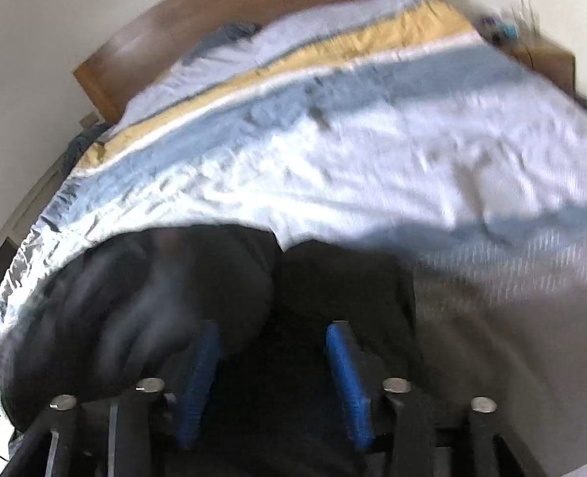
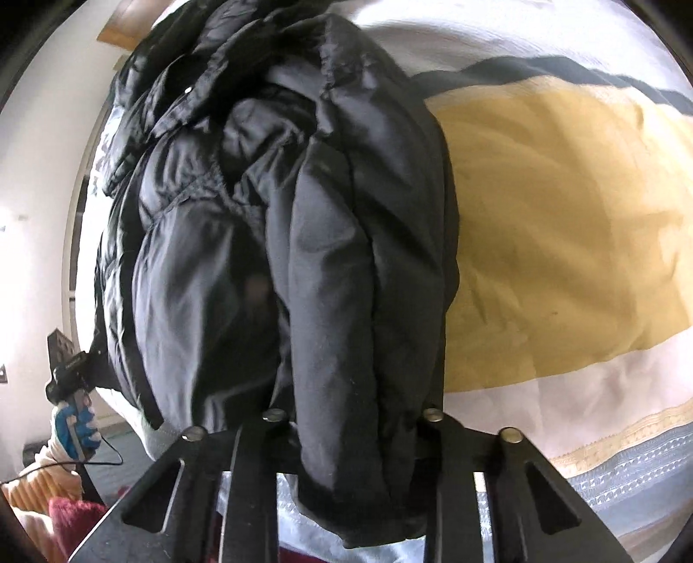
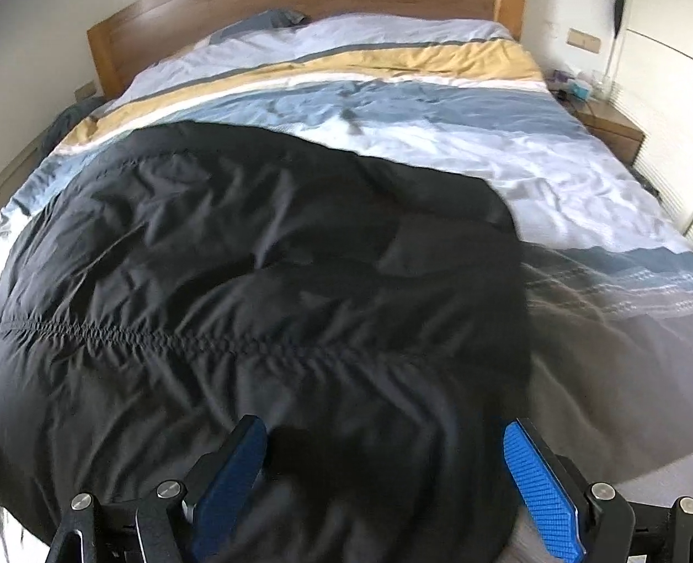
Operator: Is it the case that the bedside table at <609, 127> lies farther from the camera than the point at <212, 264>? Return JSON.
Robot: {"answer": true}
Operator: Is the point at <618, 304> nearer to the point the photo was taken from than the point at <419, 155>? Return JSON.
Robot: {"answer": true}
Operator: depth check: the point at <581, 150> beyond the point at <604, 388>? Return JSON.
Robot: {"answer": true}
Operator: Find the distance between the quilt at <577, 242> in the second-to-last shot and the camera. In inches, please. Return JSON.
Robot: {"answer_in": 4.1}
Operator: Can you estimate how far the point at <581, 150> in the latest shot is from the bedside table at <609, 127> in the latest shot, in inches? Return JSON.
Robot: {"answer_in": 30.0}
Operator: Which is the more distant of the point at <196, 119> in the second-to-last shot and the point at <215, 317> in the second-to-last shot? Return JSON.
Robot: {"answer": "point at <196, 119> in the second-to-last shot"}
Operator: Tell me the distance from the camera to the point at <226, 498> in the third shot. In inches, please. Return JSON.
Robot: {"answer_in": 2.8}
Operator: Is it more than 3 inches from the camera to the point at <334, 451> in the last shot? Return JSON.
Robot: {"answer": true}
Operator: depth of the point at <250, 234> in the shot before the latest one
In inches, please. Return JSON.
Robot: {"answer_in": 5.4}
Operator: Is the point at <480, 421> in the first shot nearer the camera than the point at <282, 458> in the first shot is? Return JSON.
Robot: {"answer": true}
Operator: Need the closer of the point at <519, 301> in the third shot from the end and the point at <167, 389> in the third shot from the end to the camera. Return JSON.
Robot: {"answer": "point at <167, 389> in the third shot from the end"}
